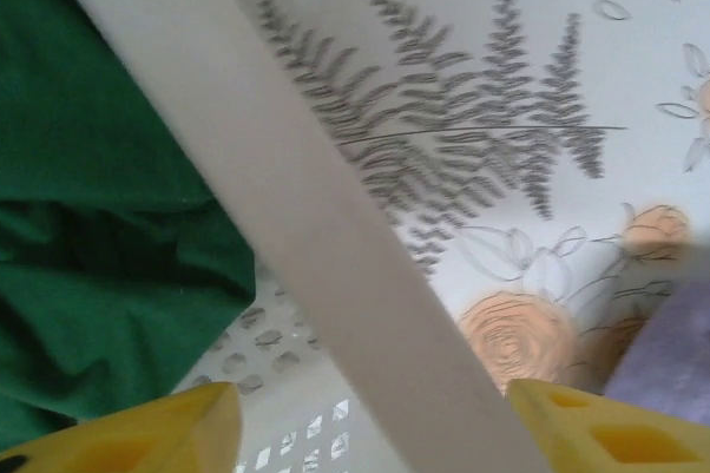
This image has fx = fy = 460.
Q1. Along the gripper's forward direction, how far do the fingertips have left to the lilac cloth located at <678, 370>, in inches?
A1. 0.9 in

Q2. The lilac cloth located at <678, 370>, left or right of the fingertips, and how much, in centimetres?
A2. Right: 8.2 cm

